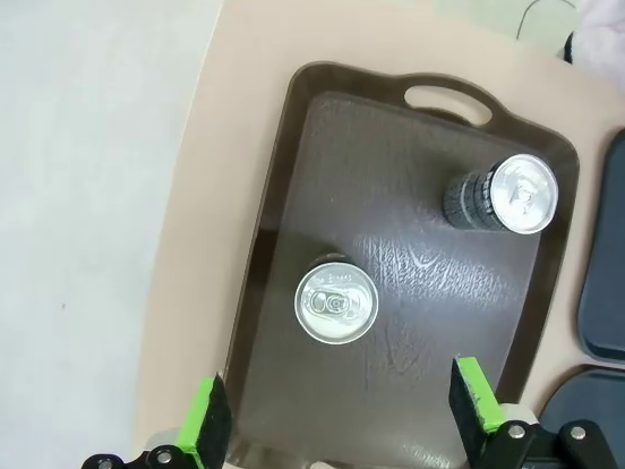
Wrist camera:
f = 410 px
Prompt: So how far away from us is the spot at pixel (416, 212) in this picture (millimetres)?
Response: I'd estimate 361 millimetres.

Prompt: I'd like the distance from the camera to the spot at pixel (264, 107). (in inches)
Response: That's 14.2 inches.

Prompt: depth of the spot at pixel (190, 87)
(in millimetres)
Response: The camera is 372 millimetres from the spot at pixel (190, 87).

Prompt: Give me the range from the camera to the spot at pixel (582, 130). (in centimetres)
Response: Close to 35.7 centimetres.

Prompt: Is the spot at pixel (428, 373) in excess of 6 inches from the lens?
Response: Yes

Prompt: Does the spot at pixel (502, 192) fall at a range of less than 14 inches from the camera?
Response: Yes

